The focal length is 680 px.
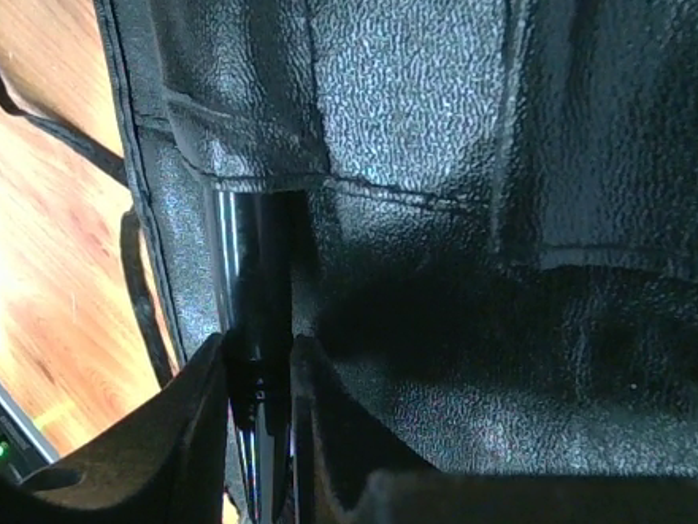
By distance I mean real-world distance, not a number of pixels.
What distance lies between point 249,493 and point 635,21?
0.372ft

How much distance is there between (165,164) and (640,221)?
0.10 metres

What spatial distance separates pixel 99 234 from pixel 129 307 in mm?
27

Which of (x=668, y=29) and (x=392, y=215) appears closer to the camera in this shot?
(x=668, y=29)

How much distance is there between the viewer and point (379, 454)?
0.270 feet

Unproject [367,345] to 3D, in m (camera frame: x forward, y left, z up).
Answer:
(0.134, -0.003, -0.016)

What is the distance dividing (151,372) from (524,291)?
16.9cm

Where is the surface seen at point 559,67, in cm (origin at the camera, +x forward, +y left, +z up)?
(8.1, -2.4, 2.2)

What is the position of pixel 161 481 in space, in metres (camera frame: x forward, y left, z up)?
(0.070, 0.020, -0.023)

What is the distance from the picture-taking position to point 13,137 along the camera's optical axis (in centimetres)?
21.6

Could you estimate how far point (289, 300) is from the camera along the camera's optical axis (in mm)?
133

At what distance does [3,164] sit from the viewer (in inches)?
9.27

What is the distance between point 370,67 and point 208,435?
61 mm

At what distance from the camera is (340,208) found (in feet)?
0.39

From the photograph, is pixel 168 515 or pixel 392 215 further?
pixel 392 215

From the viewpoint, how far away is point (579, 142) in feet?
0.27

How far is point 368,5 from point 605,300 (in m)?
0.05

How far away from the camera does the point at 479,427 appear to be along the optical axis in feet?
0.41

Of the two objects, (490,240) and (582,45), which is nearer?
(582,45)

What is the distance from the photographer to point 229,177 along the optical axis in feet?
0.38

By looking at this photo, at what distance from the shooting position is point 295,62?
0.10 metres
